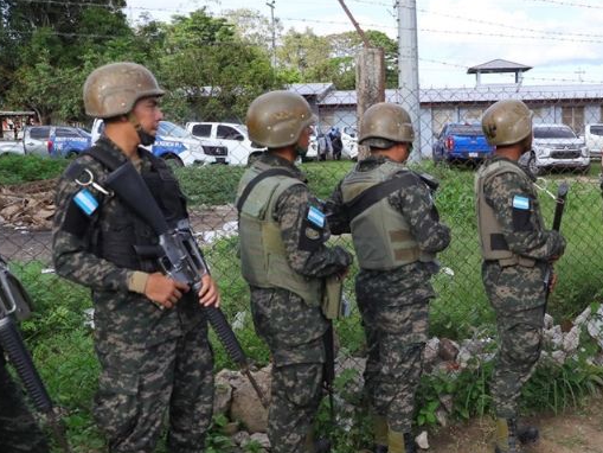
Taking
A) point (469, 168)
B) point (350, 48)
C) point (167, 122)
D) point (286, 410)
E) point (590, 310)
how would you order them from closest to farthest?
point (286, 410) < point (590, 310) < point (469, 168) < point (167, 122) < point (350, 48)

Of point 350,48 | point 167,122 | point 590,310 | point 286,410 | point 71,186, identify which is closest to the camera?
point 71,186

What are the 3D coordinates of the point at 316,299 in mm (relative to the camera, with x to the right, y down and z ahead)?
(72, 323, 3034)

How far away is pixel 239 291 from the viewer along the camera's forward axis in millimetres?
5133

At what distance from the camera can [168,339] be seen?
2747 mm

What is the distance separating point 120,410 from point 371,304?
128cm

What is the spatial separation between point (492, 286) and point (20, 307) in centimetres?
214

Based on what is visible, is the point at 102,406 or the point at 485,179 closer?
the point at 102,406

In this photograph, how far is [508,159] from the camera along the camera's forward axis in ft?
11.1

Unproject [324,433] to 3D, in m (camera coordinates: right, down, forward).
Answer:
(0.12, 1.10, 3.63)

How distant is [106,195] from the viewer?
8.66ft

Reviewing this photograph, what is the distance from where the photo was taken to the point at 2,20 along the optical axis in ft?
100

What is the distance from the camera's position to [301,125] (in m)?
3.09

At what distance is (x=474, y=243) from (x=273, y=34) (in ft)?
165

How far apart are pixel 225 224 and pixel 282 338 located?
5.45 m

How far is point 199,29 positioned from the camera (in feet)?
91.3

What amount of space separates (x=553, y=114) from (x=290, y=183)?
2498 centimetres

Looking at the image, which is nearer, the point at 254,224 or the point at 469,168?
the point at 254,224

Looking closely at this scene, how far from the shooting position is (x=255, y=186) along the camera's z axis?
3.02 m

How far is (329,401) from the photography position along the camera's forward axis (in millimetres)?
3582

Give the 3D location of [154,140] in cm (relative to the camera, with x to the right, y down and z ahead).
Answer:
(-61, -36, 300)

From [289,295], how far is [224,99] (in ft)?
62.9

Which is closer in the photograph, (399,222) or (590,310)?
(399,222)
